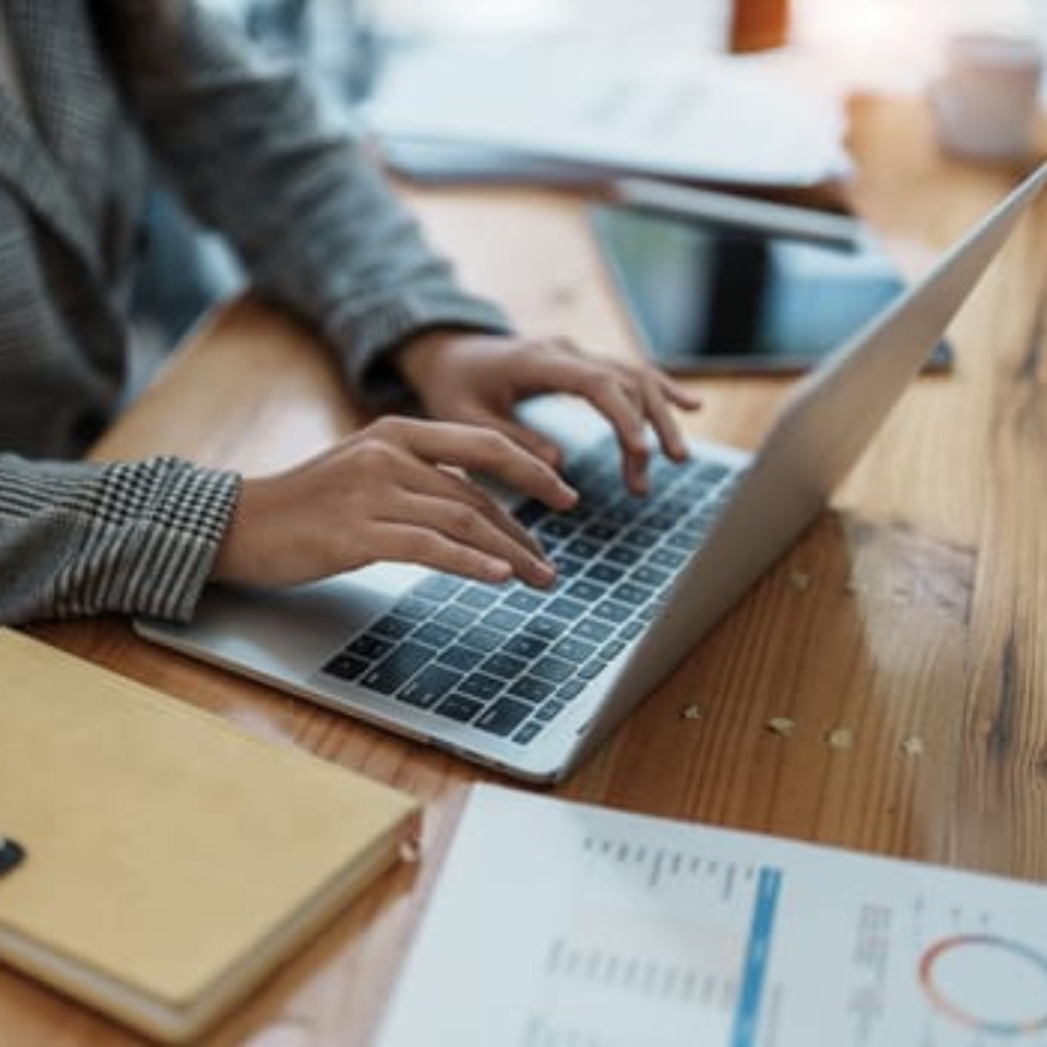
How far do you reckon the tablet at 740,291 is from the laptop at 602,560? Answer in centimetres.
30.5 centimetres
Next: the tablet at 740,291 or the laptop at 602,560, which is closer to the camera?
the laptop
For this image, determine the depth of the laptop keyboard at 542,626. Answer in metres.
0.968 metres
